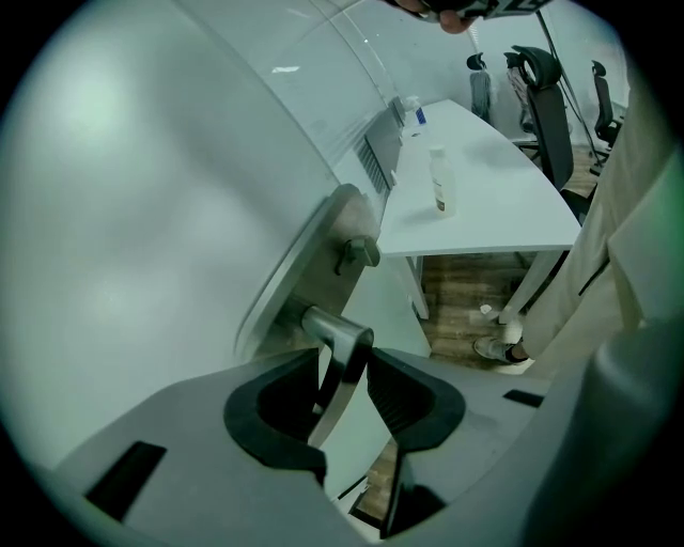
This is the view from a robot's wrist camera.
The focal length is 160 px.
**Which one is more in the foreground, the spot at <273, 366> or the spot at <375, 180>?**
The spot at <273, 366>

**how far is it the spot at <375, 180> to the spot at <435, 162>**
Around 26.9 centimetres

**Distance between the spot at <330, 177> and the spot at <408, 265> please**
Around 38.1 centimetres

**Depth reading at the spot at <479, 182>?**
Around 38.7 centimetres

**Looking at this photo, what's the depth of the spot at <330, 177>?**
Around 34.8 centimetres

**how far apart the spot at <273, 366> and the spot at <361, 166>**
Around 59.7 centimetres

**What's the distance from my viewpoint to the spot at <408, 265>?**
Around 54.4 centimetres

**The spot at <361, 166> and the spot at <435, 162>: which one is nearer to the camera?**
The spot at <435, 162>

